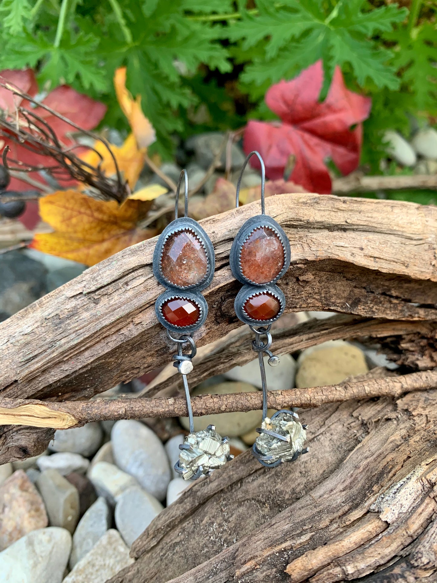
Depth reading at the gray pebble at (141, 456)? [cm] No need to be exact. 18
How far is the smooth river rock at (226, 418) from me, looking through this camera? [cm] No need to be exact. 19
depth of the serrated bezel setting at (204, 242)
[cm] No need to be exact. 14
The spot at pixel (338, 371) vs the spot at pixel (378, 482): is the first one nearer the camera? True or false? False.
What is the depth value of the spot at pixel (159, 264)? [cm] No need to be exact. 13
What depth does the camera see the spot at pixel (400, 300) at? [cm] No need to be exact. 15
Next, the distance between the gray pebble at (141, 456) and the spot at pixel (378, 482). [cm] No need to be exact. 7
